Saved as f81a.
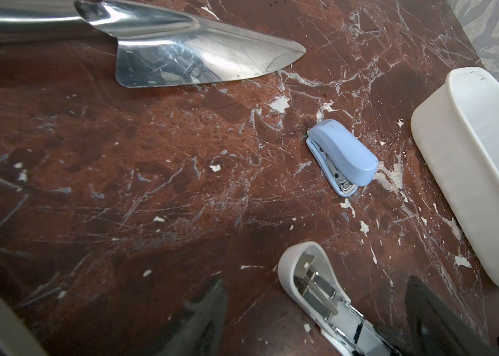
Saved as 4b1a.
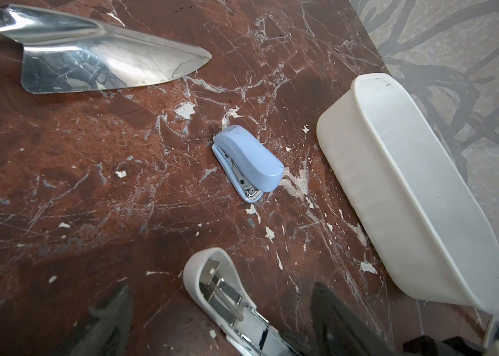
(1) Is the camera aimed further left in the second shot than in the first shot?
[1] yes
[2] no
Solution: 2
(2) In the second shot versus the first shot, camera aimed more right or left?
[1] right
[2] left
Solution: 1
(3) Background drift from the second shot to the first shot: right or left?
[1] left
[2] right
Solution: 2
